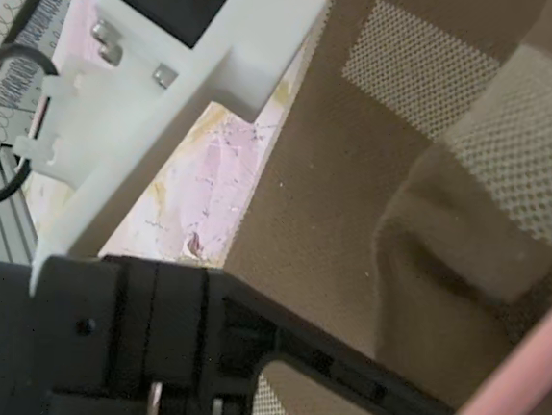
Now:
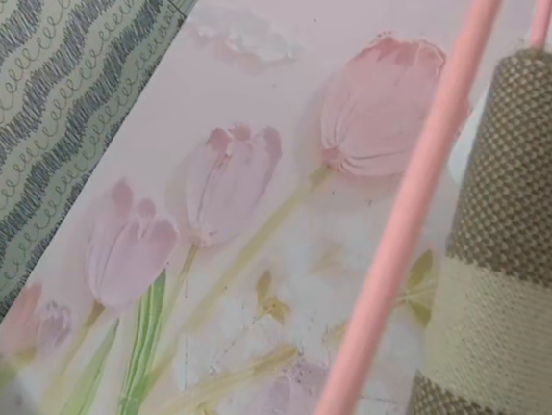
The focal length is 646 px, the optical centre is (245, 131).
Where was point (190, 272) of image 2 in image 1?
hidden
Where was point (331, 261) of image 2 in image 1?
out of view
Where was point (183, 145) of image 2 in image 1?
out of view
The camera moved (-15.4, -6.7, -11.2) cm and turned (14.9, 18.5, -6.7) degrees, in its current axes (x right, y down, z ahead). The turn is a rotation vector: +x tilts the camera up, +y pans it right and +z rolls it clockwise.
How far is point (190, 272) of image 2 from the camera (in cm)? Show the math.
Same point in image 1: hidden, so can't triangulate
Depth by eye ≈ 50.2 cm
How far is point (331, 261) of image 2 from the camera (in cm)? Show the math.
Same point in image 1: out of view, so can't triangulate
Depth by eye ≈ 43.9 cm
